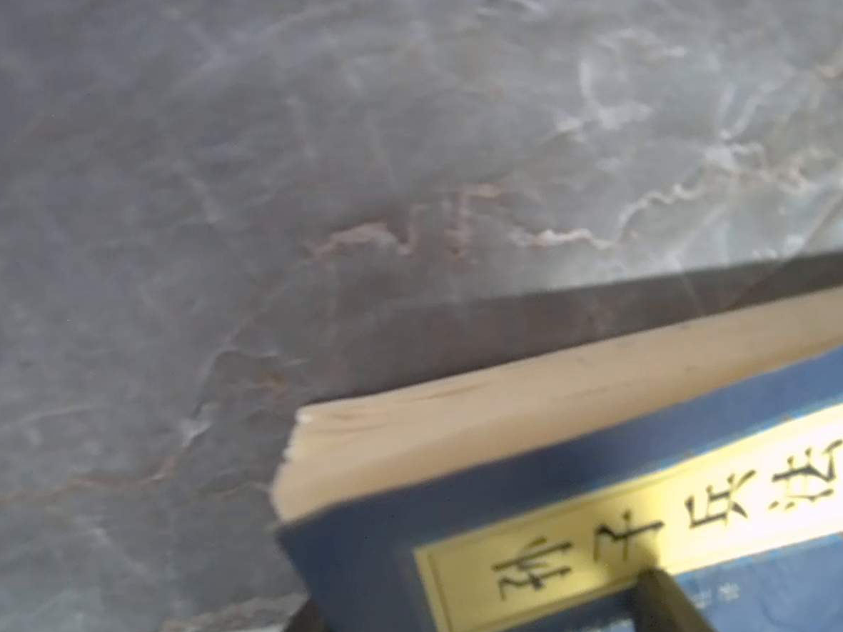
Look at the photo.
> Does the pale-yellow label at pixel 789,486 lie left or right of the jaws?
Right.
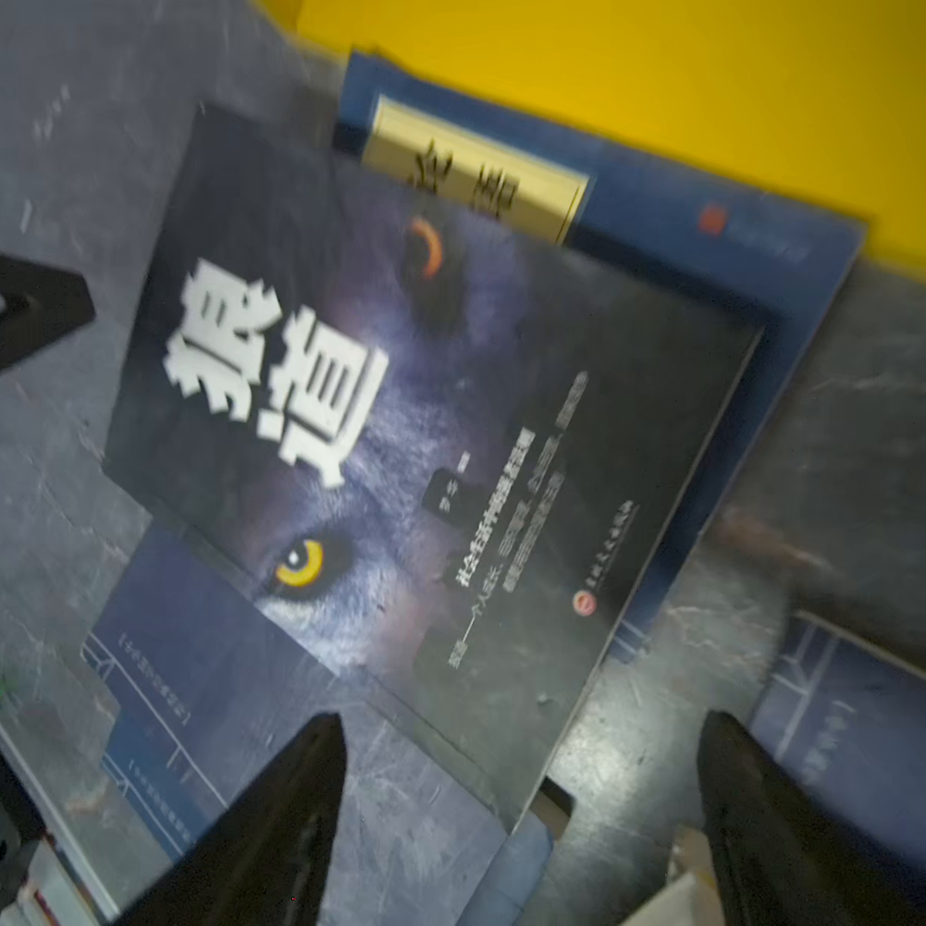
> Does the black wolf-cover book at pixel 416,413 lie left or right of the jaws?
Left.
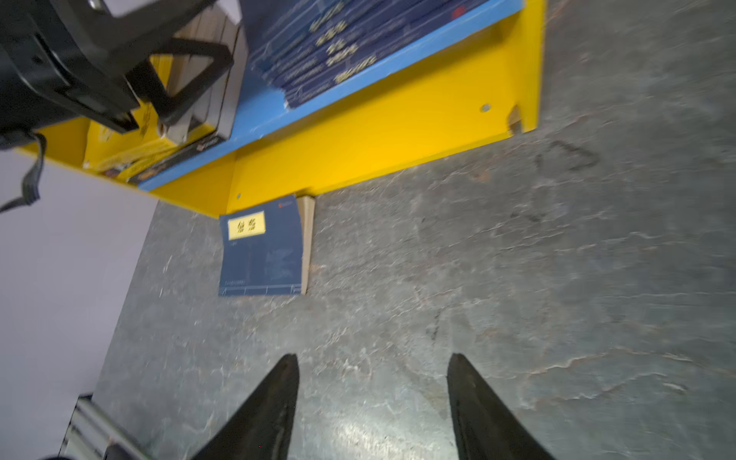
> Does the pale-yellow label at pixel 249,225 lie left or right of the jaws?
Left.
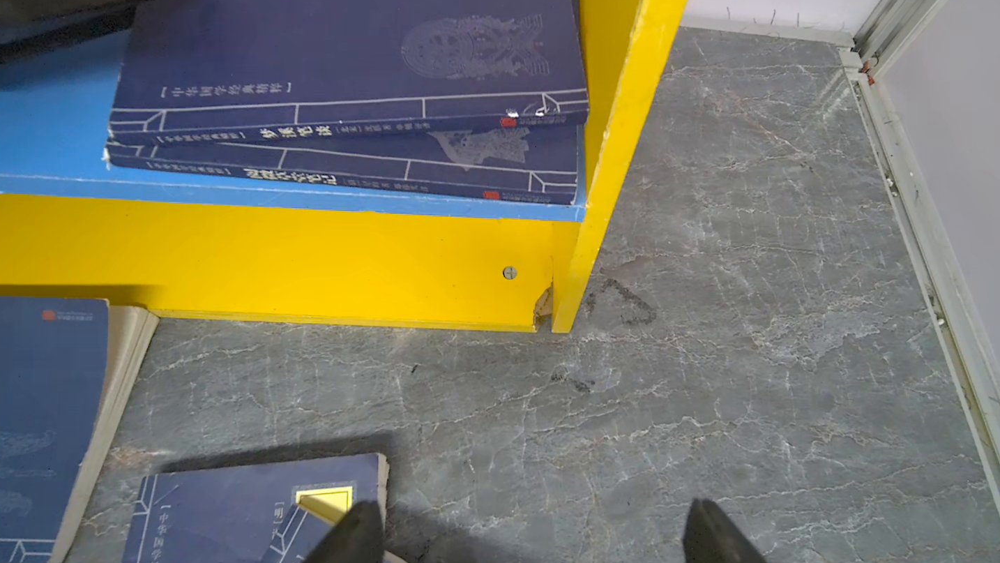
> Does the navy book at pixel 207,518 lie left or right of the jaws?
Left.
